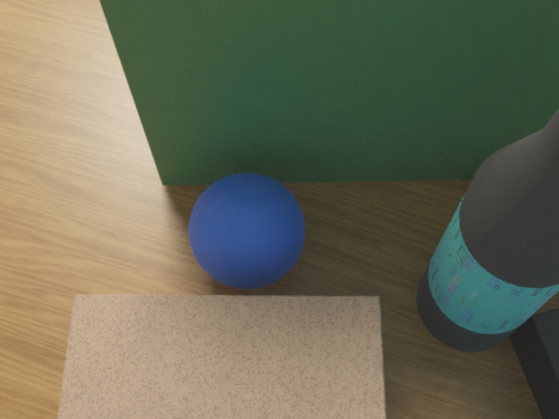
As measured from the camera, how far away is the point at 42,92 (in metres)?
0.492

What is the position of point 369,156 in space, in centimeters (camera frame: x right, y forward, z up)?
(5.5, 43.1, 3.2)

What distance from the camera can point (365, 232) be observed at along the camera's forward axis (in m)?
0.446

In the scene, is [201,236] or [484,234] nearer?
[484,234]

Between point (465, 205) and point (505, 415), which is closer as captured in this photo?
point (465, 205)

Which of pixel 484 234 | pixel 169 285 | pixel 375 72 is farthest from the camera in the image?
pixel 169 285

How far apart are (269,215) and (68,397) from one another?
135mm

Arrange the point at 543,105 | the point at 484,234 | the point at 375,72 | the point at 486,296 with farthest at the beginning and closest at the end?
the point at 543,105 > the point at 375,72 > the point at 486,296 > the point at 484,234

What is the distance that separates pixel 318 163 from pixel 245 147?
4.8 centimetres

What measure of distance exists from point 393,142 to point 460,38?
96 millimetres

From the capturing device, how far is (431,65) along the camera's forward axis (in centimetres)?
35.0

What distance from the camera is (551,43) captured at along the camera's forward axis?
13.21 inches

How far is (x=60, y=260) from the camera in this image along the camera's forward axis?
44.0 centimetres

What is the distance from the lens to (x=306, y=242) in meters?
0.444

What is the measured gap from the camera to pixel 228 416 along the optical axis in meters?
0.336

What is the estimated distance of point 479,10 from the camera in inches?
12.36

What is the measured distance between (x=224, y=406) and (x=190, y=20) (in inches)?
7.03

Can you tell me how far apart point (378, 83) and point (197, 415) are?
0.186 meters

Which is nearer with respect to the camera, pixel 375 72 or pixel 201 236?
pixel 375 72

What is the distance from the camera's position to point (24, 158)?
47.0cm

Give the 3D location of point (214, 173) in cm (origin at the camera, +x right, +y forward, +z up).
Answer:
(-4.1, 44.7, 2.3)

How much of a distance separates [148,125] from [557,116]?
0.737 ft

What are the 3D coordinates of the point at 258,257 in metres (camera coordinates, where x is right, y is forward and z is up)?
(-0.011, 0.382, -0.026)
